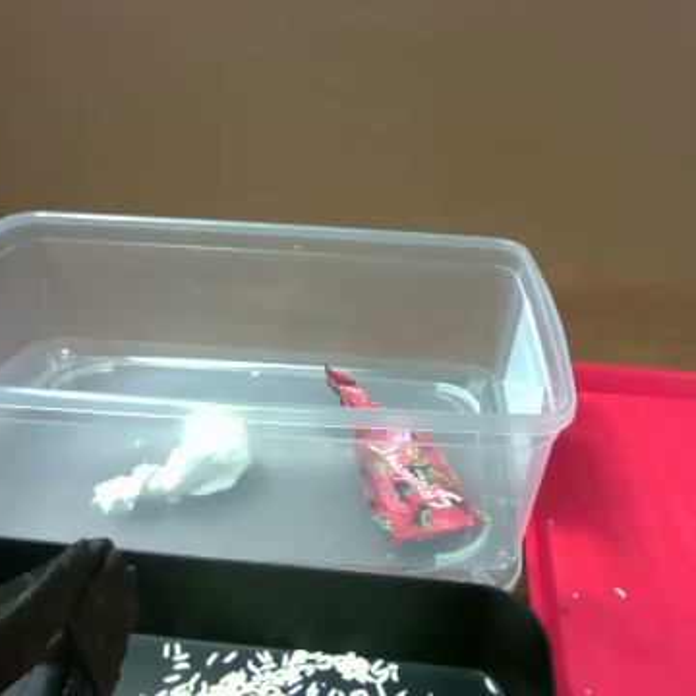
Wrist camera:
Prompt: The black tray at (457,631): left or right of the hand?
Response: right

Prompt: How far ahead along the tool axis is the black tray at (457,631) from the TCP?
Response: 10.6 centimeters

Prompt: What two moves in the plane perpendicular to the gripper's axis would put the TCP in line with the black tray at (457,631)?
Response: right by 1.0 centimeters, down by 14.1 centimeters

